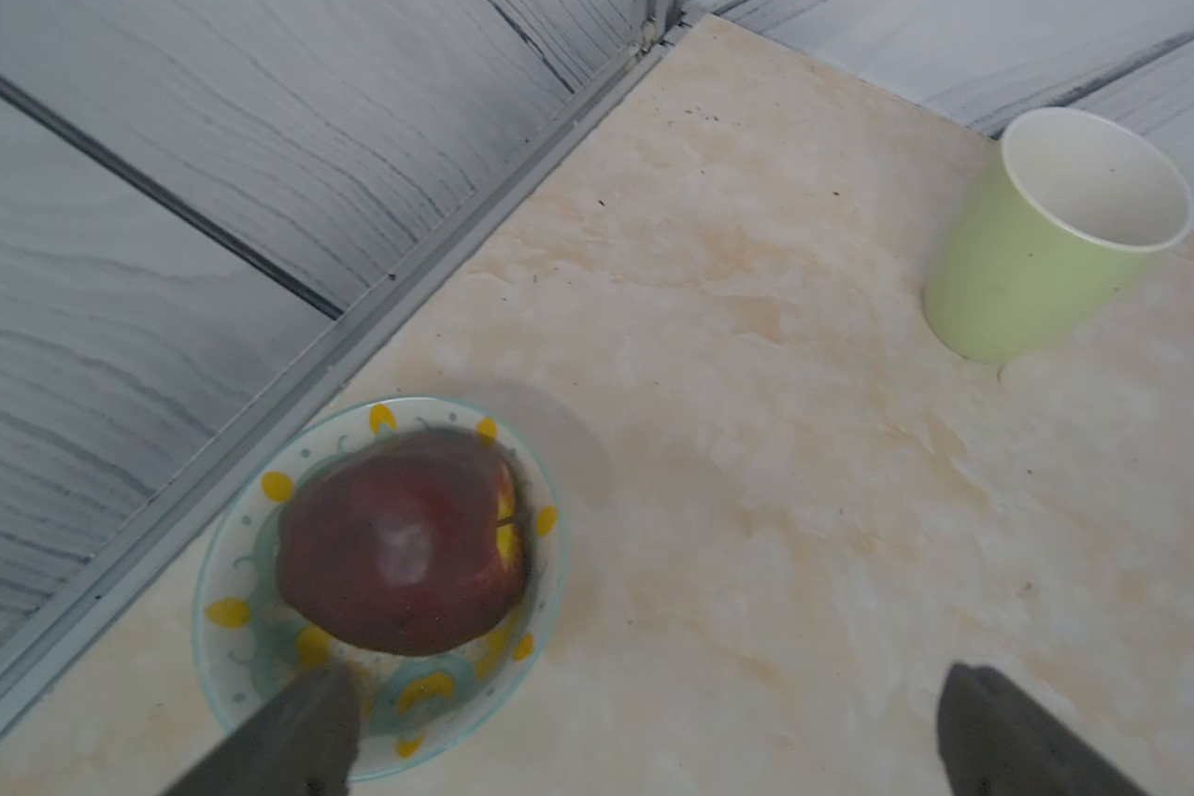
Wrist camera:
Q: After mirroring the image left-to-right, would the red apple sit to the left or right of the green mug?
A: Right
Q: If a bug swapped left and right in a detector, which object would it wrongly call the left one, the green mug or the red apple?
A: The green mug
